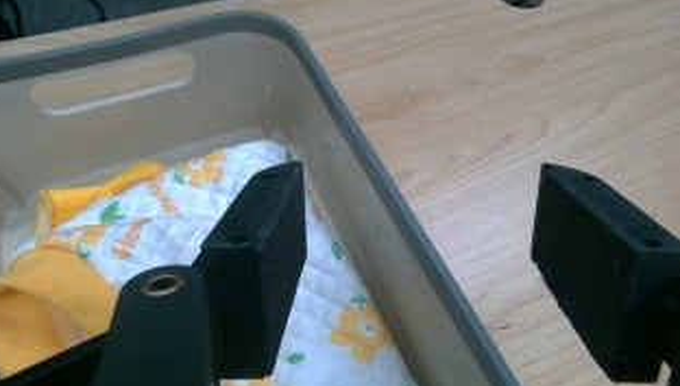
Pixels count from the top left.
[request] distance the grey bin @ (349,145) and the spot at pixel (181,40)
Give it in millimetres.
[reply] 116 mm.
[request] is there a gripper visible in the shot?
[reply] yes, its black fingers are in view.
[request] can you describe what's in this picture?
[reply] a greyish plastic bin with a handle slot sits on a light wood-grain surface. inside it is a quilted white fabric item with a yellow flower print and yellow ribbed trim. two black gripper fingers reach into the view from the bottom and right.
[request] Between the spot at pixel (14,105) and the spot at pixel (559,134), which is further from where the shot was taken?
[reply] The spot at pixel (559,134).
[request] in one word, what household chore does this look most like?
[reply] laundry
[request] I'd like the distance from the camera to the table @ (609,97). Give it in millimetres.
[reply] 360 mm.
